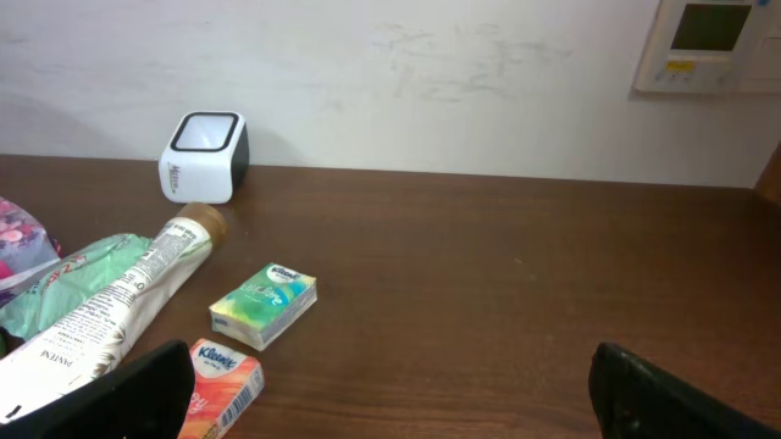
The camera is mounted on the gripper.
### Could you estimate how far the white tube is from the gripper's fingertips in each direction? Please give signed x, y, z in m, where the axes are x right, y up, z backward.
(-0.207, -0.053, -0.170)

